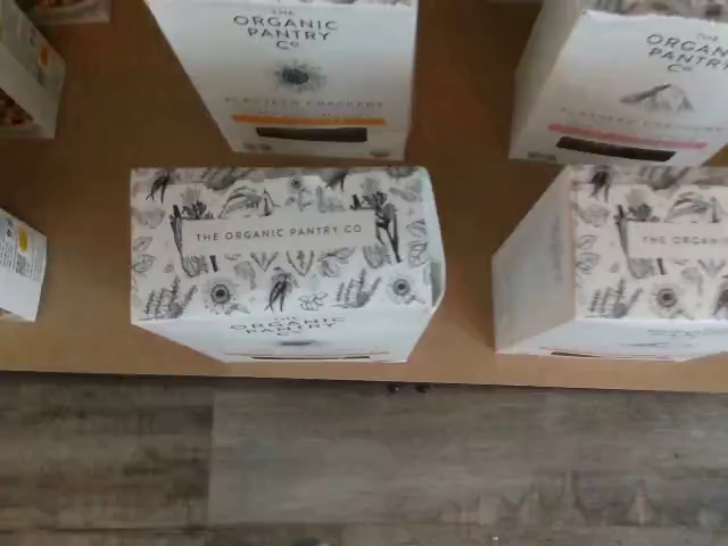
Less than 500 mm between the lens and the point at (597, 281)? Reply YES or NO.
YES

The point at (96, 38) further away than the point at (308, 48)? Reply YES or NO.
YES

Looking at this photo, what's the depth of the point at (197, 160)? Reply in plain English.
Close to 474 mm.

